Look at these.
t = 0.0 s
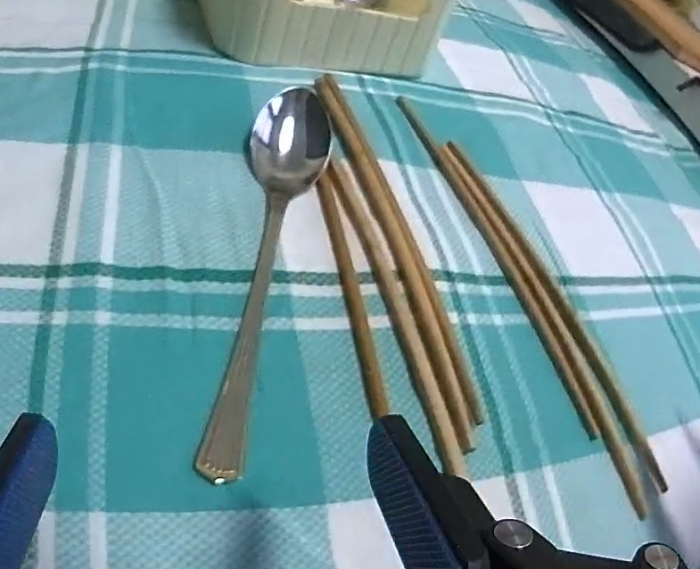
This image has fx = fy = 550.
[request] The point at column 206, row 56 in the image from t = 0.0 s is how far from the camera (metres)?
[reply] Around 0.313 m.
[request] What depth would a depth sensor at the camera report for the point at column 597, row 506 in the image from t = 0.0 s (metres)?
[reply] It's about 0.211 m away.
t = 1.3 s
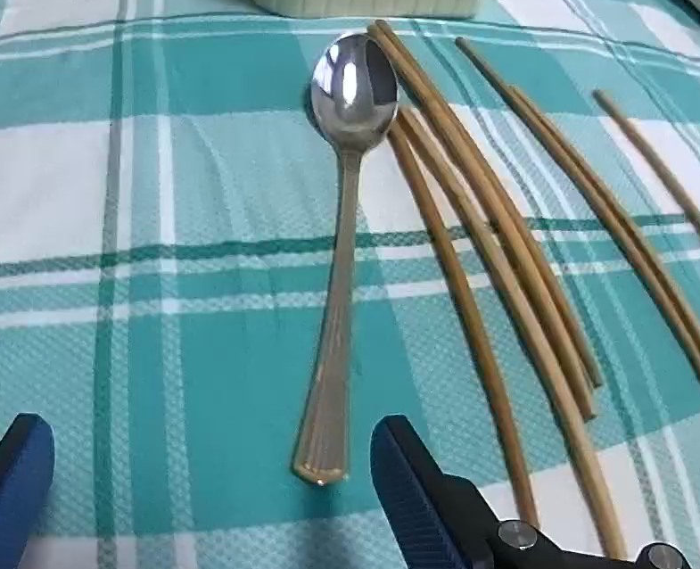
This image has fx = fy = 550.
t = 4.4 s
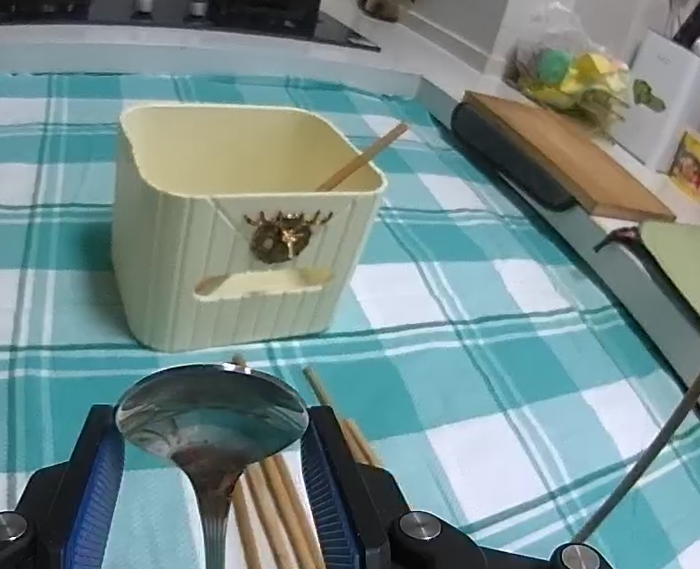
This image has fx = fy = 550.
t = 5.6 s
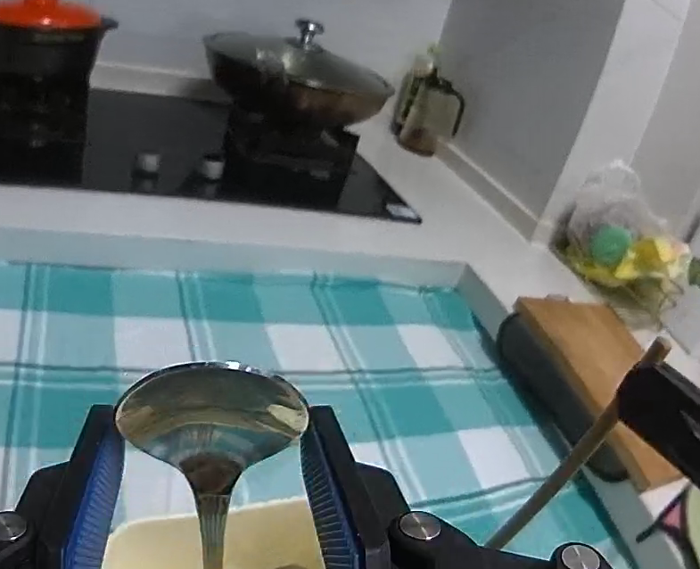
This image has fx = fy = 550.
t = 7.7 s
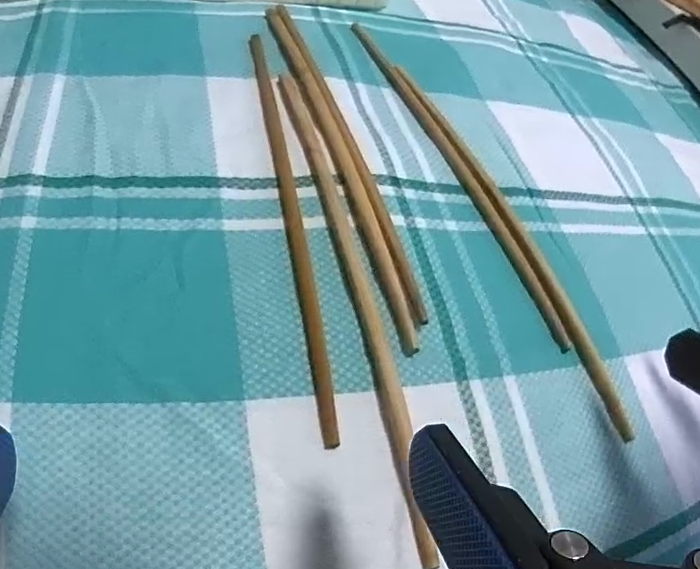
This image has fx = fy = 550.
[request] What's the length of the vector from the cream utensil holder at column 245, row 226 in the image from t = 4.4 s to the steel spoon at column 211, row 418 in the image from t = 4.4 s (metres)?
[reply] Estimated: 0.216 m.
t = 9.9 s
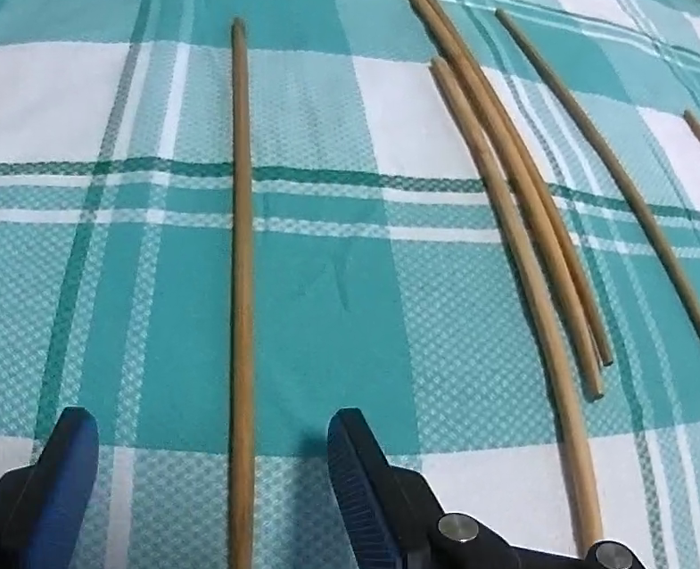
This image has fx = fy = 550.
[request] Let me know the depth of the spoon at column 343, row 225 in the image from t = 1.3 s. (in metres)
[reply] Approximately 0.203 m.
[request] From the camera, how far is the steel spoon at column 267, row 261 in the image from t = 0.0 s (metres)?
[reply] I'd say 0.228 m.
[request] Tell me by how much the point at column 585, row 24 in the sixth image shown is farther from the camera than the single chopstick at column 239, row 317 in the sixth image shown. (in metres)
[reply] Just about 0.169 m.
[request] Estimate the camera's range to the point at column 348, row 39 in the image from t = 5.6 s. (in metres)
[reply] That's 1.119 m.
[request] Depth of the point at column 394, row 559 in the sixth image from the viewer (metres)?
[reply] The point at column 394, row 559 in the sixth image sits about 0.075 m away.
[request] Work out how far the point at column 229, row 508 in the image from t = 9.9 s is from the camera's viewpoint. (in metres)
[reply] It's about 0.119 m away.
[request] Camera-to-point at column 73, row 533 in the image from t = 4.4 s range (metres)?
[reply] Looks like 0.070 m.
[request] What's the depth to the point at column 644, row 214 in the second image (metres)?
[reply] 0.250 m from the camera.
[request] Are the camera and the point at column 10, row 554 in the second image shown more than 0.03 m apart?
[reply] yes
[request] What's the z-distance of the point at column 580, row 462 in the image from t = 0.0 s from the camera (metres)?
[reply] I'd estimate 0.222 m.
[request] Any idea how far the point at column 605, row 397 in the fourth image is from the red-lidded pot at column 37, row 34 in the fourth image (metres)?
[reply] Straight line: 0.837 m.
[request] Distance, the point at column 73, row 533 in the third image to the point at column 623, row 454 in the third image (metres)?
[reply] 0.452 m
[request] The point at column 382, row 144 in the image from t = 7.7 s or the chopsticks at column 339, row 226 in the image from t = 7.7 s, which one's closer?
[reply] That would be the chopsticks at column 339, row 226 in the image from t = 7.7 s.
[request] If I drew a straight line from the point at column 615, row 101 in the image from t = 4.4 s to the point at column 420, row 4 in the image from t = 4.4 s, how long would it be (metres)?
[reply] That's roughly 0.544 m.
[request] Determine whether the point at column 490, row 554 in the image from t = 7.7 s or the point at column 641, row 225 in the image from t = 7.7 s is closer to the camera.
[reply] The point at column 490, row 554 in the image from t = 7.7 s is the nearer one.
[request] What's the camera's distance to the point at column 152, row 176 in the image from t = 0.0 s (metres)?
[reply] 0.238 m from the camera.
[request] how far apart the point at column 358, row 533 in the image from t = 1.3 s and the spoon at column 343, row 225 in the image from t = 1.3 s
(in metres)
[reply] I'd say 0.109 m.
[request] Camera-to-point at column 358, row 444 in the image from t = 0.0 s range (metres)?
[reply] Close to 0.193 m.
